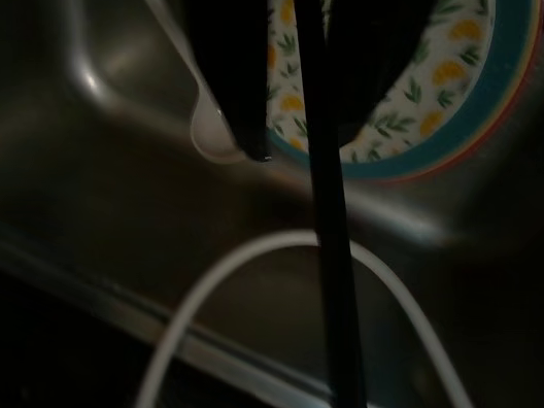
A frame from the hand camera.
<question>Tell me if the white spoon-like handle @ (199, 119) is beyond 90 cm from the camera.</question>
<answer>No.</answer>
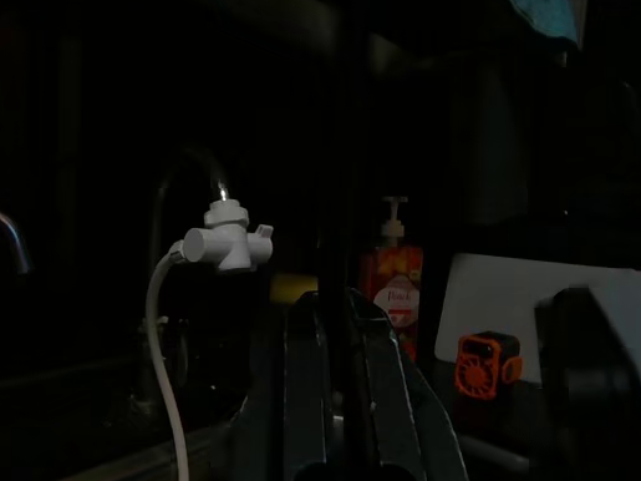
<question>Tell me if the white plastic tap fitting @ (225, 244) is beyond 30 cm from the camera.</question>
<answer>Yes.</answer>
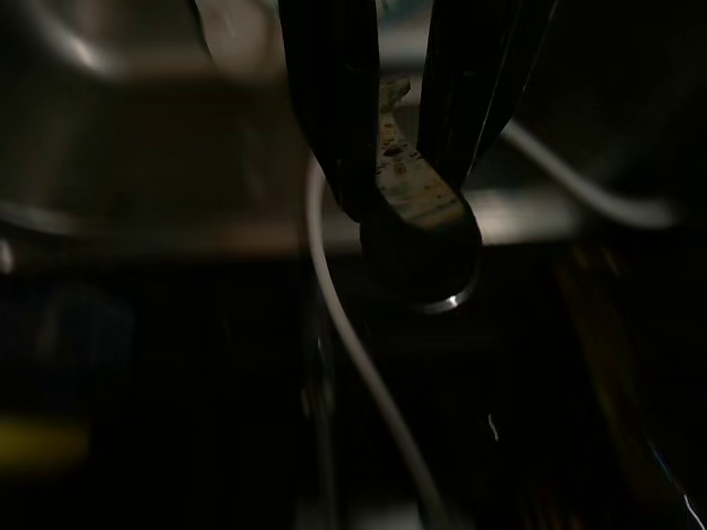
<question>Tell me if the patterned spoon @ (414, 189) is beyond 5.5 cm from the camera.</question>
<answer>Yes.</answer>
